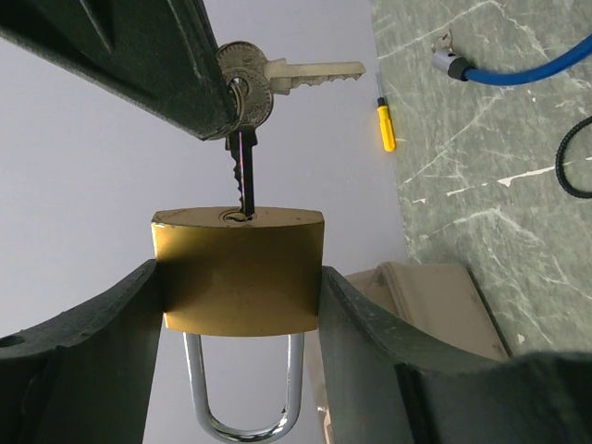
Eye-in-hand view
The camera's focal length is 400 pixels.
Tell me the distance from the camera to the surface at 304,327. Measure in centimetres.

approx. 13.7 centimetres

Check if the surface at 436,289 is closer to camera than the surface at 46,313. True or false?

true

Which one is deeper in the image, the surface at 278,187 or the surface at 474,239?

the surface at 278,187

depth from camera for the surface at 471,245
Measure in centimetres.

approx. 54.2 centimetres

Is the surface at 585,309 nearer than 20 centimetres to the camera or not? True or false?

false

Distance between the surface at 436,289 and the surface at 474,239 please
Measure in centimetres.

approx. 8.3 centimetres

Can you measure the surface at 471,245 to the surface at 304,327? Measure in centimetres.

approx. 46.4 centimetres

